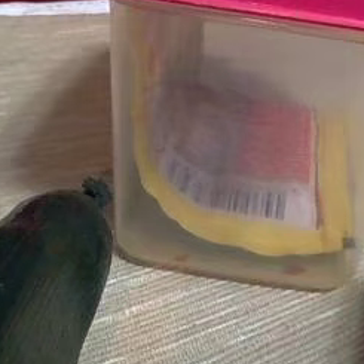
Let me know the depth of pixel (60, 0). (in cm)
27.8 cm
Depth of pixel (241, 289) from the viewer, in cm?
12.6 cm
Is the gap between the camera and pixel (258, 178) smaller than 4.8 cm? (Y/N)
N
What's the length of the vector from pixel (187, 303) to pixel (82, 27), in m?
0.155 m
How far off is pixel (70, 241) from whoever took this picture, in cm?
8.7 cm
